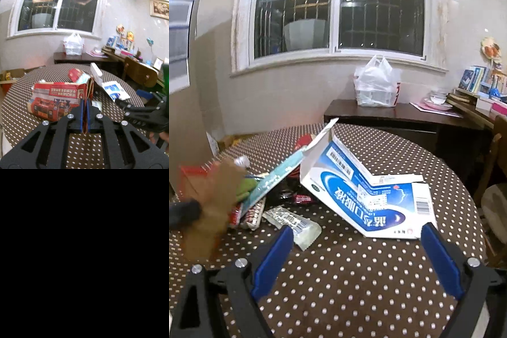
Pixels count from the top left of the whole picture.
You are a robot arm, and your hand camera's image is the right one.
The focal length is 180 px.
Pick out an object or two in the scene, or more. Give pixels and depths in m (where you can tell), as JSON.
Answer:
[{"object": "round worktop", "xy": [355, 287], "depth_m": 0.132}, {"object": "teal wrapper", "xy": [277, 179], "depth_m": 0.213}, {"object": "clear blister strip", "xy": [294, 224]}, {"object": "dark sideboard", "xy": [383, 116], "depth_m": 0.804}, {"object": "white plastic bag", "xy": [377, 82], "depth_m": 0.868}]

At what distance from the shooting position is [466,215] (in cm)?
18.7

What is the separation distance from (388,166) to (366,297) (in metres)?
0.219

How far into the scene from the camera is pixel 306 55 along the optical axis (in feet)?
3.515

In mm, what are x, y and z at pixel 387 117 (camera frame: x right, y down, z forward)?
(227, -245, 789)

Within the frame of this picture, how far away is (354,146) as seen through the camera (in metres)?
0.362

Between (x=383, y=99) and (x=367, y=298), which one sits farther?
(x=383, y=99)

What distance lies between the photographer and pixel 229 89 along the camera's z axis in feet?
3.655

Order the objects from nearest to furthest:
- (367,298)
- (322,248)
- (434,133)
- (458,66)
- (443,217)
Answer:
(367,298) < (322,248) < (443,217) < (434,133) < (458,66)

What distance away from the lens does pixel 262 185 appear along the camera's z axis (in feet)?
0.721

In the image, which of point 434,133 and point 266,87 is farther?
point 266,87

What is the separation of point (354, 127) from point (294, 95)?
2.812 feet

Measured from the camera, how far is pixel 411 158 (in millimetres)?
317

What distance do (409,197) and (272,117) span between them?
1254mm

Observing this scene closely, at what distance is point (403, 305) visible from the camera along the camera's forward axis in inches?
4.33

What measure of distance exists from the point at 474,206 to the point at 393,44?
1.233 metres

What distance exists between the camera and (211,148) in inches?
43.04

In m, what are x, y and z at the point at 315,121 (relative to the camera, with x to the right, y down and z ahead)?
(-0.162, -0.339, 1.232)
